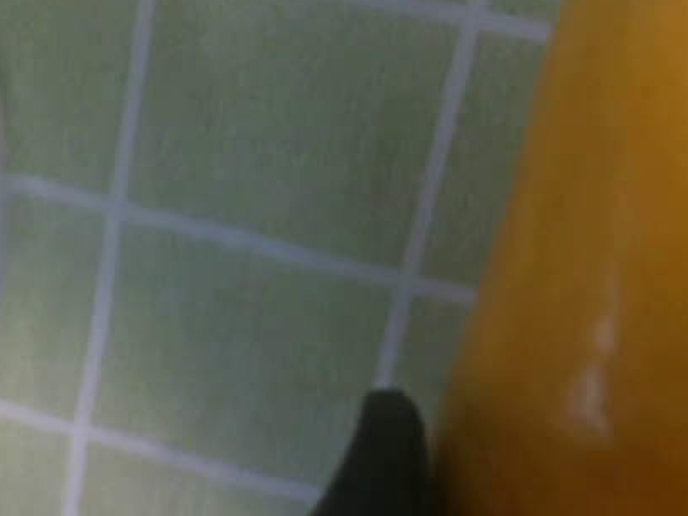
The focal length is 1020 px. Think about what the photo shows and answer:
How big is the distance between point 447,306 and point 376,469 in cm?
7.1

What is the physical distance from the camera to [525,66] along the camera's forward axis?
150mm

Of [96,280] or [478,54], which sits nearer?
[478,54]

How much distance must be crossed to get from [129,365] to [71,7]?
6.0cm

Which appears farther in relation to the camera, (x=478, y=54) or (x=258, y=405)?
(x=258, y=405)

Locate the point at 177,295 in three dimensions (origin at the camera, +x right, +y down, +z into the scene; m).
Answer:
(-0.028, 0.006, 0.170)

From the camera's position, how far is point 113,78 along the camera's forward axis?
0.16 metres

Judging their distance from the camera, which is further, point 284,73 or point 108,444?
point 108,444

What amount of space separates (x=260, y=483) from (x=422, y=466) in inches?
3.44

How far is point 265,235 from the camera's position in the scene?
0.539 feet

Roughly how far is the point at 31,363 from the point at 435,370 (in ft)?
0.23

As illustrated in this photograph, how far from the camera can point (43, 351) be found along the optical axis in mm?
177

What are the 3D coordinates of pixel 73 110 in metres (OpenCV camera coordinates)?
(-0.043, -0.023, 0.163)

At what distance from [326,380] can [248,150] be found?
0.04 meters

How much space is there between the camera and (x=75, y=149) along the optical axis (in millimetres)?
165

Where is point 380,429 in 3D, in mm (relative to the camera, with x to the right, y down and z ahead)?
(4, 17, 103)

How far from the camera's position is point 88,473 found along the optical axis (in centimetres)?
18.4

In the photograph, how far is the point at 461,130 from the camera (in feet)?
0.51

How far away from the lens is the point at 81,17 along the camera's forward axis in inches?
6.24

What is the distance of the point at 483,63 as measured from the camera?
0.15 m
